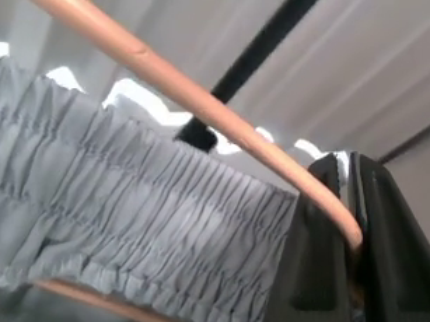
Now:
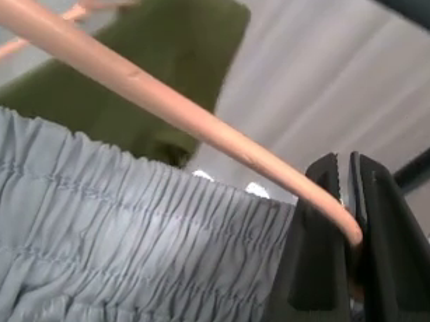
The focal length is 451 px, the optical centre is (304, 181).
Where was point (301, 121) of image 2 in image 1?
[310, 63]
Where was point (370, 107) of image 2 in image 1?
[381, 58]
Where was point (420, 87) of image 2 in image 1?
out of view
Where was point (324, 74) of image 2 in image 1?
[334, 11]
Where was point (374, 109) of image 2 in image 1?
[386, 62]
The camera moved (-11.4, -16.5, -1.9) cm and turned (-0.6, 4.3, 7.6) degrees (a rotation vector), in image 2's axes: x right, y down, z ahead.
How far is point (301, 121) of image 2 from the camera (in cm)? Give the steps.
Same point in image 1: (310, 63)
Lens distortion: small
With the camera's turn undone = (310, 63) rotated by (0.6, -4.3, -7.6) degrees = (260, 60)
Shift in y = 60 - 121 = -61 px
Pixels from centre = 60 - 181 = -121 px
Depth = (focal length * move down - pixels from centre * move ahead) / shift = (451 * (-16.5) - (-121) * (-1.9)) / (-61) = (-7441.5 - 229.9) / (-61) = -7671.4 / (-61) = 125.8 cm
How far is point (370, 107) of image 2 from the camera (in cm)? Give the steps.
Same point in image 1: (381, 58)
Lens distortion: small
With the camera's turn undone = (381, 58) rotated by (0.6, -4.3, -7.6) degrees = (330, 47)
Shift in y = 47 - 107 = -60 px
Pixels from centre = 47 - 181 = -134 px
Depth = (focal length * move down - pixels from centre * move ahead) / shift = (451 * (-16.5) - (-134) * (-1.9)) / (-60) = (-7441.5 - 254.6) / (-60) = -7696.1 / (-60) = 128.3 cm
